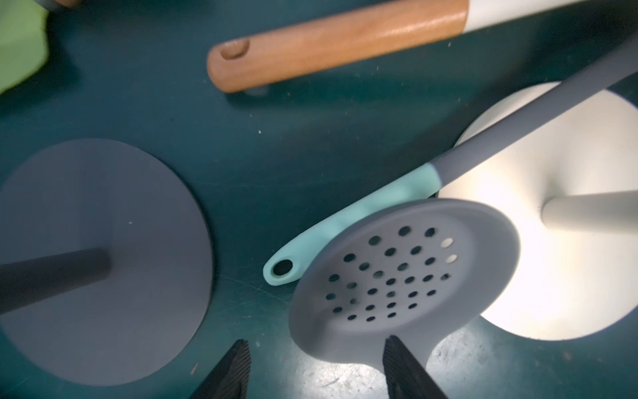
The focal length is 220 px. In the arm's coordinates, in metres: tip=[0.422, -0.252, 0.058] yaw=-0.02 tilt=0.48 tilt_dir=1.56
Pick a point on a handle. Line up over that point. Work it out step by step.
Handle: pixel (417, 185)
Spot straight below the gripper: (315, 303)
Offset right in the picture ≈ 0.053 m
Offset up in the picture ≈ 0.066 m
Picture right, in the arm's axes = (cos(yaw), sin(yaw)) = (cos(-0.02), sin(-0.02)) = (1.000, -0.020)
Picture up, in the arm's axes = (-sin(yaw), cos(yaw)) = (0.020, 1.000)
Move = offset right · picture right + offset up · picture up = 0.053 · (1.000, -0.020) + 0.066 · (0.020, 1.000) = (0.054, 0.065) m
Goal = tip + move = (0.422, -0.252) + (0.054, 0.065) = (0.476, -0.187) m
Distance to move = √(0.054² + 0.065²) = 0.085 m
Lined up already (within 0.02 m)? 0.085 ≥ 0.02, so no
